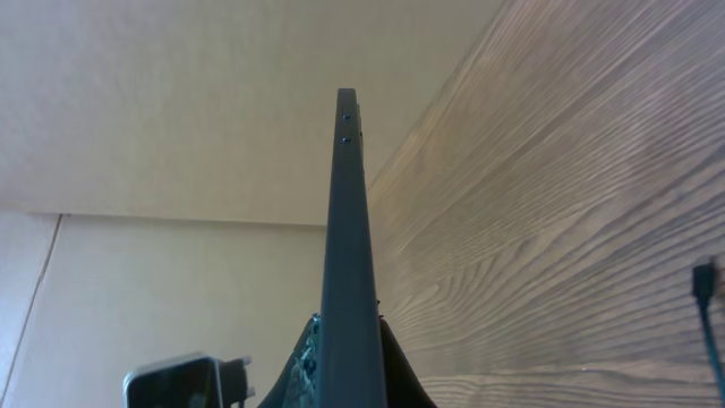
1. Of the two, the point at column 239, row 26 and the point at column 184, row 258, which one is farther back?
the point at column 184, row 258
2. Distance from the point at column 508, row 290 to the point at column 239, row 26, in centimeters?
approx. 41.9 cm
3. Which is farther away in this picture, the point at column 78, row 385 or the point at column 276, row 65?
the point at column 78, row 385
